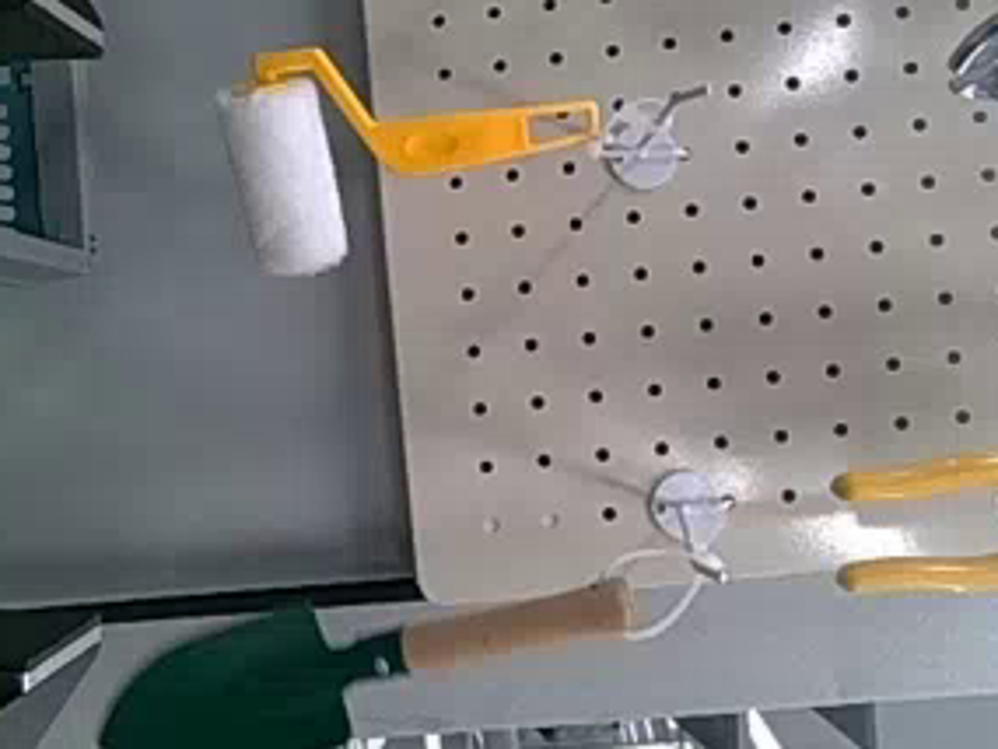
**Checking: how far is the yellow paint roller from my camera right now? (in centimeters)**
30.3

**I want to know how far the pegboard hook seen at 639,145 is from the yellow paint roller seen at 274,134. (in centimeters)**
17.5

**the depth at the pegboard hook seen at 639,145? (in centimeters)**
37.1

